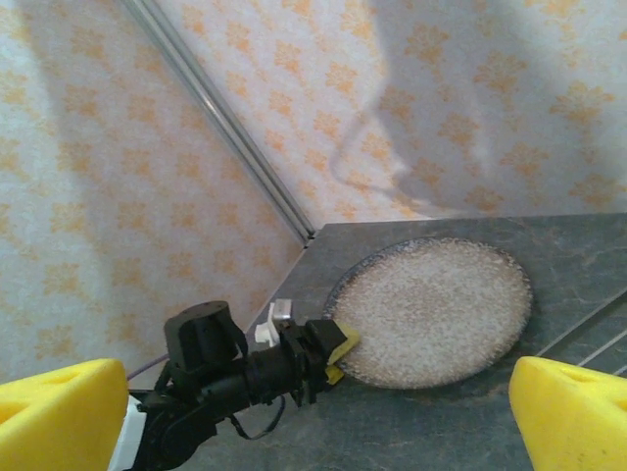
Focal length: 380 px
Operator: Not the length, the width: how wide is the outermost speckled plate?
Robot: ~0.219 m
Operator: depth of the outermost speckled plate
Robot: ~0.491 m
